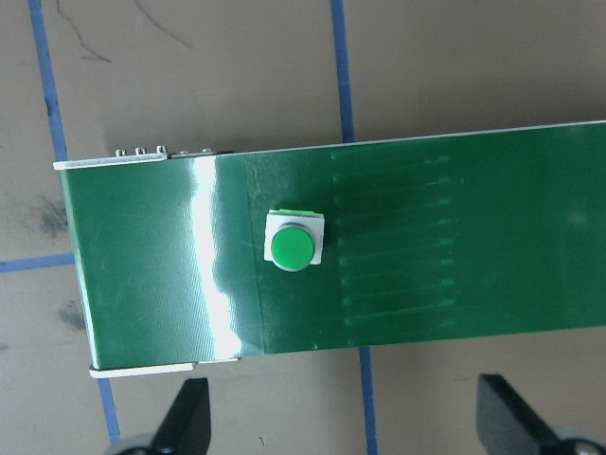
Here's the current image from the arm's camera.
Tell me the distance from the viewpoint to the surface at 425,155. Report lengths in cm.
Its depth is about 30.7 centimeters.

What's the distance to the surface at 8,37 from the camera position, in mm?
Its depth is about 355 millimeters.

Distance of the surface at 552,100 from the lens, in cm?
It's 36.8 centimeters away.

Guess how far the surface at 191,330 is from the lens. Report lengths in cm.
The depth is 32.6 centimeters.

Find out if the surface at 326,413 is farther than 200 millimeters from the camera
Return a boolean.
true

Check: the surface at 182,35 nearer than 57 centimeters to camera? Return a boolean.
true

